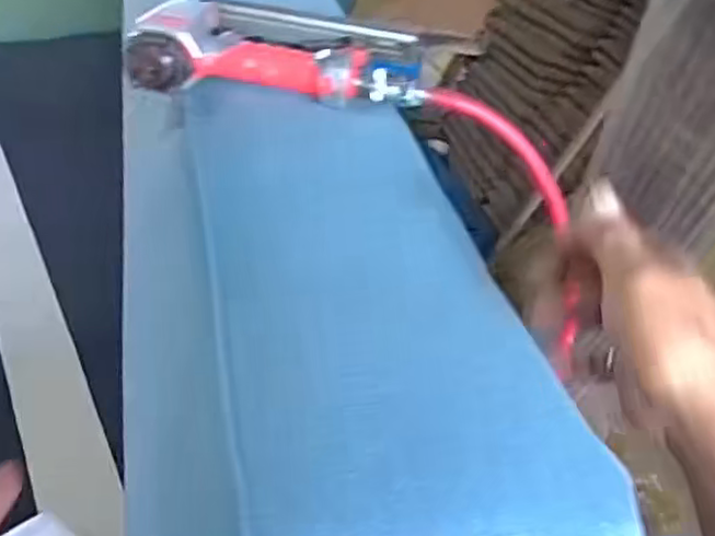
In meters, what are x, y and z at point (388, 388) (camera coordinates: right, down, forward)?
(0.014, 0.056, 0.326)

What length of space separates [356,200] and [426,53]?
2303mm

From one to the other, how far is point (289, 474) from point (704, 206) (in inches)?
29.71

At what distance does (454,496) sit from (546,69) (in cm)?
231.9

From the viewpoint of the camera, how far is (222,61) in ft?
1.741

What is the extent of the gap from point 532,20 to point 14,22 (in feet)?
5.233

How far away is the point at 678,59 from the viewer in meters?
0.925

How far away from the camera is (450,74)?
2642 millimetres

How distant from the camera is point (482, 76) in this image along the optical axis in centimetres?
262.5

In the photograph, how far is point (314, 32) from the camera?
1.999 feet

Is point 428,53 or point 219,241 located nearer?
point 219,241

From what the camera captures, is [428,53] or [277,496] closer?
[277,496]

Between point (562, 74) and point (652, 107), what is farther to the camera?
point (562, 74)

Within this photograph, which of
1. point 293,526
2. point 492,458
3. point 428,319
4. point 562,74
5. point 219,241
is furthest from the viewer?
point 562,74

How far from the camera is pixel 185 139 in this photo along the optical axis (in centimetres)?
51.1

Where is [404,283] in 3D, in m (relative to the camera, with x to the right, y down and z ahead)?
(0.024, 0.009, 0.375)

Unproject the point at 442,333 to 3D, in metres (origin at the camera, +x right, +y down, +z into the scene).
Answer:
(0.042, 0.033, 0.353)

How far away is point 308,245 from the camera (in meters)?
0.402

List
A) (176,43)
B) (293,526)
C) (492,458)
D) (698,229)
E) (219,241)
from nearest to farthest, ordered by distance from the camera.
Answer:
(293,526)
(492,458)
(219,241)
(176,43)
(698,229)

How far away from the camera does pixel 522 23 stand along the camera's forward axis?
2.444 meters

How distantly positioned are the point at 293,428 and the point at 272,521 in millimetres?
45

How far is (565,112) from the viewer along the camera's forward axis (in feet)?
7.818

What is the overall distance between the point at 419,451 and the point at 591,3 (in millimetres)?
2452
